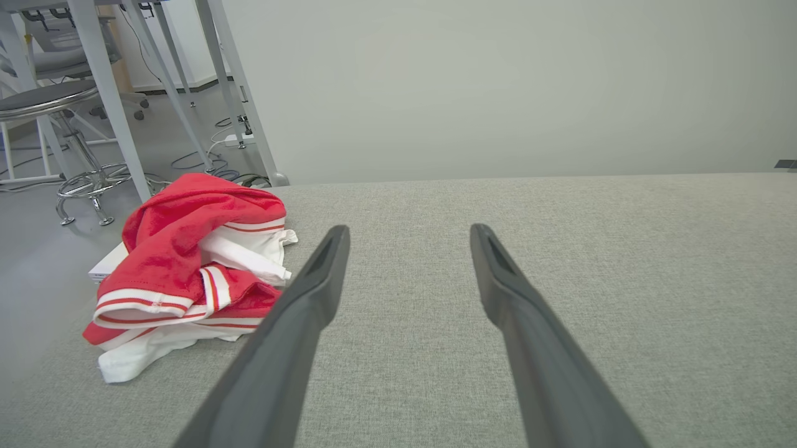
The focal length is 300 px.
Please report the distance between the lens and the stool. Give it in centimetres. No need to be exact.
113 centimeters.
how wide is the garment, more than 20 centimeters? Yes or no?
No.
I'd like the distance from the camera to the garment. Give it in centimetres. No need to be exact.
23 centimeters.
